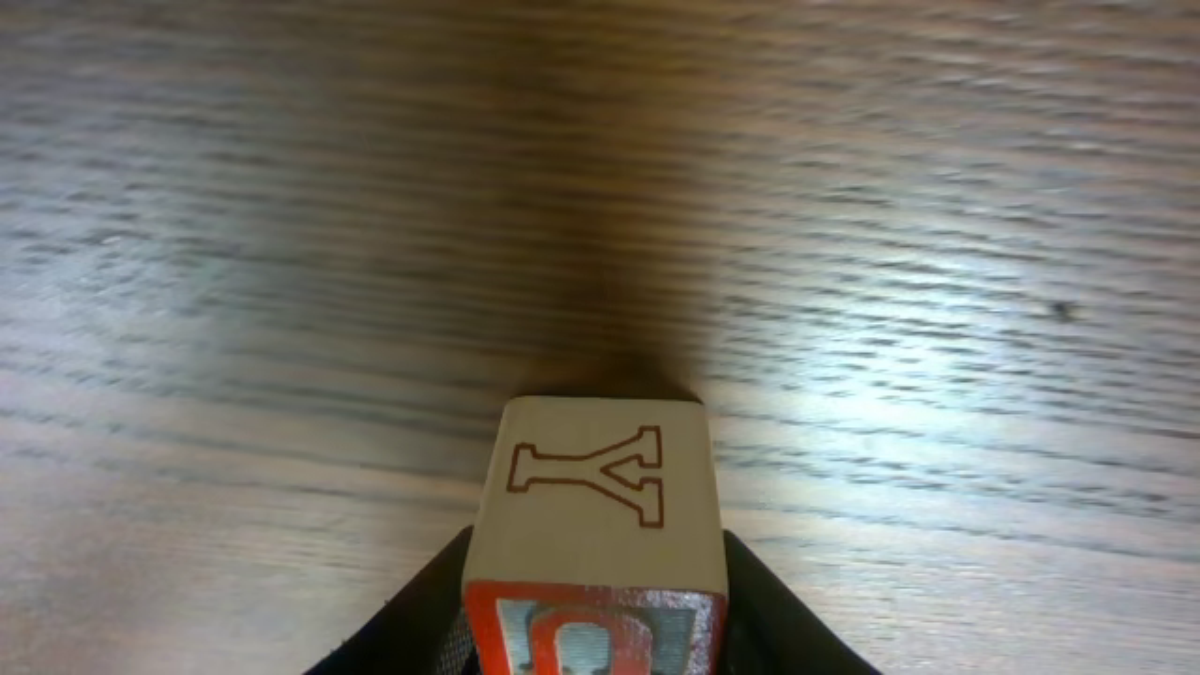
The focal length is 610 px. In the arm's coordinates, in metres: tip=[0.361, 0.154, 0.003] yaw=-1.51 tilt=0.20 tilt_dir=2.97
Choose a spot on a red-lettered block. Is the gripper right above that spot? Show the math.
Red-lettered block: at (593, 578)
Spot straight below the gripper: (597, 498)
Offset right in the image: about 0.001 m
Offset up in the image: about 0.022 m (as if seen from straight overhead; perspective puts the point's pixel below the landing spot)
Image right, in the arm's axes = (cos(yaw), sin(yaw)) = (cos(-1.51), sin(-1.51)) = (0.061, -0.998)
Image up, in the arm's axes = (-sin(yaw), cos(yaw)) = (0.998, 0.061)
Move = offset right * image right + offset up * image up = 0.001 * (0.061, -0.998) + 0.022 * (0.998, 0.061) = (0.022, 0.000) m
New position = tip + move = (0.361, 0.154) + (0.022, 0.000) = (0.383, 0.154) m
Distance to move = sqrt(0.022^2 + 0.000^2) = 0.022 m
Lined up (within 0.02 m)? 0.022 >= 0.02, so no
